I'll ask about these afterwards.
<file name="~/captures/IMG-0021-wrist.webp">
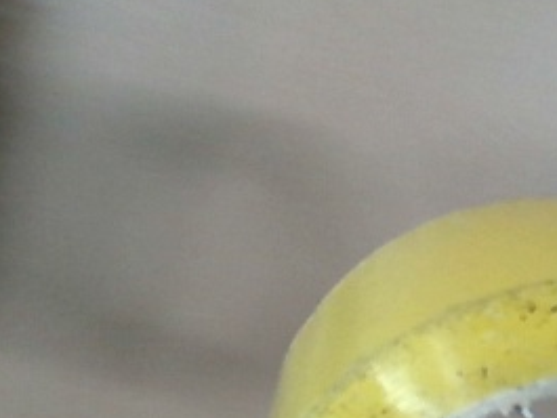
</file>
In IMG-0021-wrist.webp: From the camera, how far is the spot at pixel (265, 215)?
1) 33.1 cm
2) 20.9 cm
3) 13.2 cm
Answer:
1)
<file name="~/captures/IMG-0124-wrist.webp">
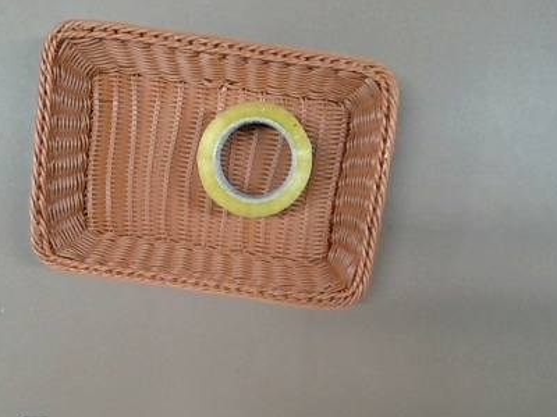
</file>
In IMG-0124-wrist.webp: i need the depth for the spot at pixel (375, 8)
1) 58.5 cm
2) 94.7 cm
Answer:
1)
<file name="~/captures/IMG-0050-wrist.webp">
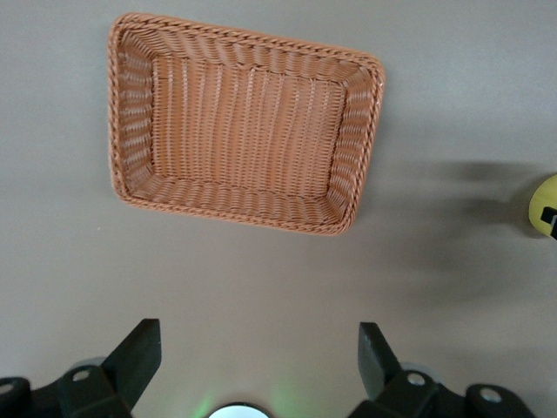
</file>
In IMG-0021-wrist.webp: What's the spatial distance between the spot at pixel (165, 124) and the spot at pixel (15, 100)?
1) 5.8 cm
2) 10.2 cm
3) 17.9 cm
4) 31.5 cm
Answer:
1)
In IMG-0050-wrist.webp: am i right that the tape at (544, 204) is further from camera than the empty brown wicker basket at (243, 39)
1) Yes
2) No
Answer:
1)
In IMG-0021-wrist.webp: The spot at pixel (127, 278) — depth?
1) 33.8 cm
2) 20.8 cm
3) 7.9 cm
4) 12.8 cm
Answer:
1)
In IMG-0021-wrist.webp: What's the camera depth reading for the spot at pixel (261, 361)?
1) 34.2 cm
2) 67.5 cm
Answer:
1)
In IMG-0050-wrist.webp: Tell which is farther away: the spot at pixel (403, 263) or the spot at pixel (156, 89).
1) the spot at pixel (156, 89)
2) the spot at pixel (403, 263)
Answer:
2)
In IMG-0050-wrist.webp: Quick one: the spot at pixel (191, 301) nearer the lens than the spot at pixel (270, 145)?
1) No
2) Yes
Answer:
1)
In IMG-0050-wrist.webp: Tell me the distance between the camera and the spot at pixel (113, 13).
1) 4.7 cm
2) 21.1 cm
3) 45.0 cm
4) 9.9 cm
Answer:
3)
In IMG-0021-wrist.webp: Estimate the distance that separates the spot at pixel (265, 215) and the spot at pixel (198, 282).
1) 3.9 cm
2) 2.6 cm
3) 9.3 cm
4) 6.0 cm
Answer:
1)
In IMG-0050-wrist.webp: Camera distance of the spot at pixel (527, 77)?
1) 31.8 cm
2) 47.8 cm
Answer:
2)
